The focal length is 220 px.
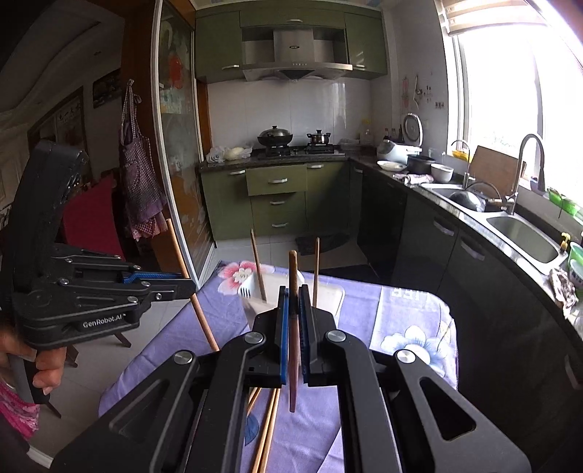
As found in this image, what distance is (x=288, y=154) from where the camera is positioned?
188.3 cm

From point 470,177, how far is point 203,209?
208.0 cm

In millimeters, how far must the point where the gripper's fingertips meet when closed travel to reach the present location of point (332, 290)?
199

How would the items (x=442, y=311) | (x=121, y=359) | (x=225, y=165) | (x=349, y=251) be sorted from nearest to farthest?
(x=442, y=311) → (x=121, y=359) → (x=225, y=165) → (x=349, y=251)

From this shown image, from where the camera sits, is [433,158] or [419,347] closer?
[419,347]

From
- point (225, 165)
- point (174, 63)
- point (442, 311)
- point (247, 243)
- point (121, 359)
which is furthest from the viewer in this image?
point (247, 243)

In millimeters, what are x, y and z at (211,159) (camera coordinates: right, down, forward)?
(-729, -750, 1904)

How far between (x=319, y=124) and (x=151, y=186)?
5.837 feet

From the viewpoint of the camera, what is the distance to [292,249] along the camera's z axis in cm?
207.6

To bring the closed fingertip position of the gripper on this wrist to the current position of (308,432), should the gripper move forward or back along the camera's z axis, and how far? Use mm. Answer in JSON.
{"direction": "forward", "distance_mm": 118}

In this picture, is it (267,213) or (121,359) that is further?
(267,213)

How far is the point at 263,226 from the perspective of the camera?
207.7cm

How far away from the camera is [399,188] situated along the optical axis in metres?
1.12

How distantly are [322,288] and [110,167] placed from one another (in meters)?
3.03

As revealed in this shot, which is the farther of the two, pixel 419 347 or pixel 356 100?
pixel 356 100

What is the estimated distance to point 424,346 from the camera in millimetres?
356

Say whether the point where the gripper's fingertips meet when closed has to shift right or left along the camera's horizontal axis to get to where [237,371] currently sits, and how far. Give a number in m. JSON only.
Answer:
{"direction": "left", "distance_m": 0.018}

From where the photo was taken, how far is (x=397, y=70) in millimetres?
1483

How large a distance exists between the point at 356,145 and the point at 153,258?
8.067ft

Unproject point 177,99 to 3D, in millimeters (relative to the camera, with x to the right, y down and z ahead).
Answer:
(-827, -1046, 1270)

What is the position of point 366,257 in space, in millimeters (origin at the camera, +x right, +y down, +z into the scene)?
(665, 153, 1871)

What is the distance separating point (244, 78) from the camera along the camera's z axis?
183.3 cm

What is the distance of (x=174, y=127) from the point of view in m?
1.29

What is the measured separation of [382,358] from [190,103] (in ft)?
6.83

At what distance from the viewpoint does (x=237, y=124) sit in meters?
2.07

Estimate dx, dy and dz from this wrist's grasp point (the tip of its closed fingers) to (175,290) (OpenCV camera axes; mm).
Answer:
(-92, 4, 30)

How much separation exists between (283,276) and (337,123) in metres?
2.31
